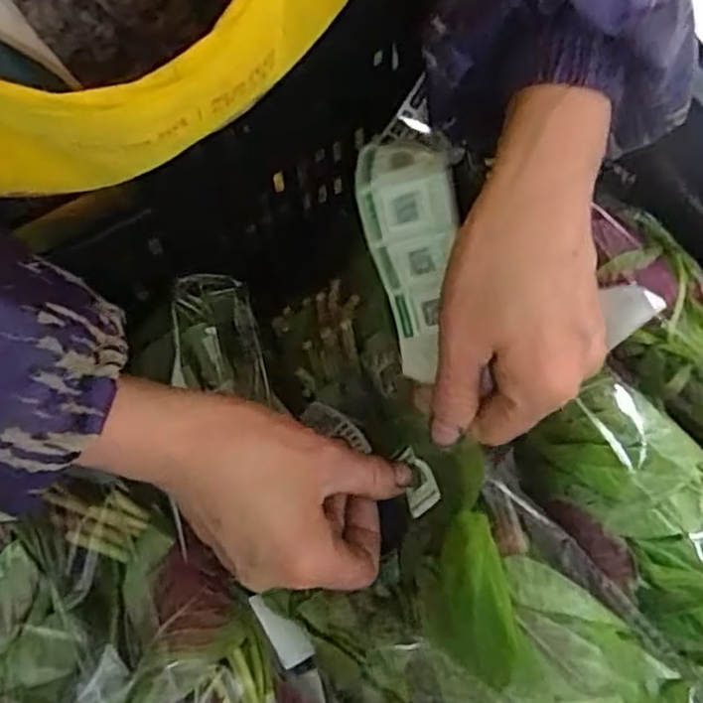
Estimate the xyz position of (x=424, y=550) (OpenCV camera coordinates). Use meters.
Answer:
(0.033, 0.091, 0.329)

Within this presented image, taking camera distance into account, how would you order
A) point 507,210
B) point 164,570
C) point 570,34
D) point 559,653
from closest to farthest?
point 570,34 → point 507,210 → point 559,653 → point 164,570

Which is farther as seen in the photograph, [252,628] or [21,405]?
[252,628]

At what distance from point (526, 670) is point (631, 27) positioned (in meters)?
0.236

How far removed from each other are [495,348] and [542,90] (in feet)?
0.298

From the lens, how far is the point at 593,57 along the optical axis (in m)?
0.236

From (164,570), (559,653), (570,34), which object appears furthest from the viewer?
(164,570)

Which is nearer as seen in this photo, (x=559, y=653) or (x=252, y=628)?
(x=559, y=653)

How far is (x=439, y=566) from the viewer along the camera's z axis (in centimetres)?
32.0

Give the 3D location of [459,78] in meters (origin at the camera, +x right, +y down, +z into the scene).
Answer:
(0.040, -0.101, 0.268)

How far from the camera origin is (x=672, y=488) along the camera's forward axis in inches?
11.51

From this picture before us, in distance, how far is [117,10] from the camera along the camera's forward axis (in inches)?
9.58

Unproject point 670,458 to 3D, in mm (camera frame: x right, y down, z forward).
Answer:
(131, 44, 297)

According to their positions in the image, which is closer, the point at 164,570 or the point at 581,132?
the point at 581,132

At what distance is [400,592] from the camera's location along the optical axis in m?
0.336

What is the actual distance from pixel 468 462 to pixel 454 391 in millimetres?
39

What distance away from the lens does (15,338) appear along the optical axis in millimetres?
234

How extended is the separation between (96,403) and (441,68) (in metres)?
0.174

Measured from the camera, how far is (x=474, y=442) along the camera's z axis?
0.305m

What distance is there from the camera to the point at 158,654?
0.946ft

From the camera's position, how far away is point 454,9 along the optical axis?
0.251m

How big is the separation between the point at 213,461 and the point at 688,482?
0.191 meters

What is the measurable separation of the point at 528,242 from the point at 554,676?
0.563 ft
